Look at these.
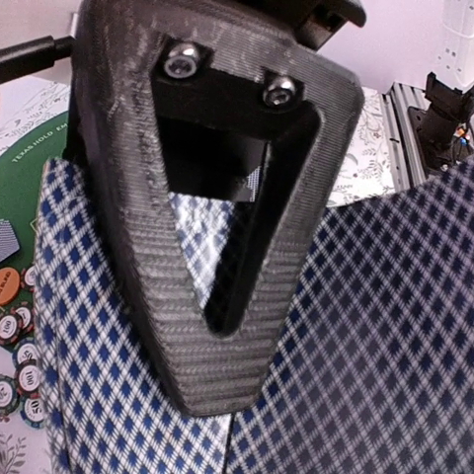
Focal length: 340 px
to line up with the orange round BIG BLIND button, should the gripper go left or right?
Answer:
left
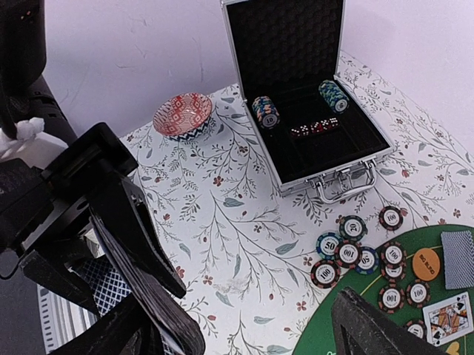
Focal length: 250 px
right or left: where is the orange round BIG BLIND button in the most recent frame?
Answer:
right
